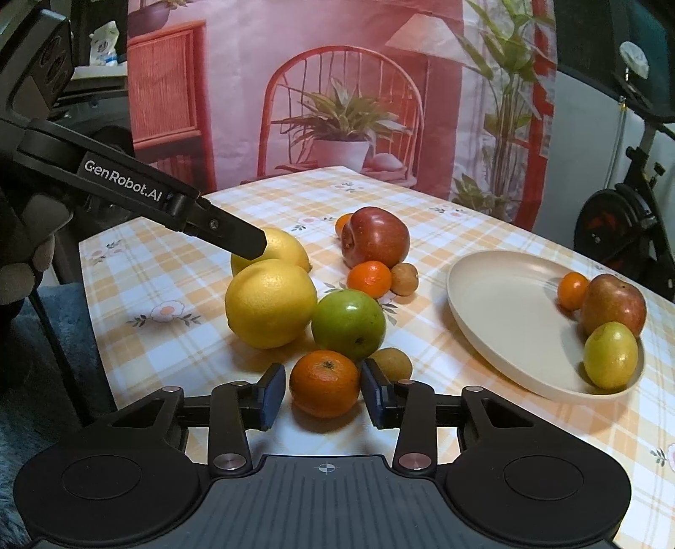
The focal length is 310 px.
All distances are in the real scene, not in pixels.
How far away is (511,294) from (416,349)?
0.12 meters

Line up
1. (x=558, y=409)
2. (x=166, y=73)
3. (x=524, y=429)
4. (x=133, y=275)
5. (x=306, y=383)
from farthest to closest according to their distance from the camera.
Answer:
(x=166, y=73), (x=133, y=275), (x=558, y=409), (x=306, y=383), (x=524, y=429)

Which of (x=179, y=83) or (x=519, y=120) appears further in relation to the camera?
(x=519, y=120)

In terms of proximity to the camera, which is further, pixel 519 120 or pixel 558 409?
pixel 519 120

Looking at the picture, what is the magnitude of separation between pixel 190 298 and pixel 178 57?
0.64 meters

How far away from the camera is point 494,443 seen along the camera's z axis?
0.190 feet

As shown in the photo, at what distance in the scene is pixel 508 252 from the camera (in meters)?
0.28

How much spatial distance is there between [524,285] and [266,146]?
0.65 meters

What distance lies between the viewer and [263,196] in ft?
1.62

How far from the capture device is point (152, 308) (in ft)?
0.81

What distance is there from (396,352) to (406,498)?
0.425 ft

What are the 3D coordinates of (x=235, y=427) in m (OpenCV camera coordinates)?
(-0.022, 0.032, 0.071)

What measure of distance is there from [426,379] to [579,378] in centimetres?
12.4

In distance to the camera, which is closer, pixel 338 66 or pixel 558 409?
pixel 558 409

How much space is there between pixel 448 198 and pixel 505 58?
48.7 cm

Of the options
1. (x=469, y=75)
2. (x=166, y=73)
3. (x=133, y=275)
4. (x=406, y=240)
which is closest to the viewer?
(x=406, y=240)

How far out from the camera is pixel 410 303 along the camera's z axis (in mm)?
255

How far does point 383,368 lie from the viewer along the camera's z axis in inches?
6.49

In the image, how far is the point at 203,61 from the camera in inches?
21.05

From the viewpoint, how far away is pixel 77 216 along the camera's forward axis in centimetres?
76.1

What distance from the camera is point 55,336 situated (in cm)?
20.8

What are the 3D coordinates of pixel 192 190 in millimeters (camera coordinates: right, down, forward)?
(-52, -42, 113)

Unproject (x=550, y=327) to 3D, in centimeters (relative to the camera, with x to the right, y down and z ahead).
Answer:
(19.2, 2.7, 21.5)
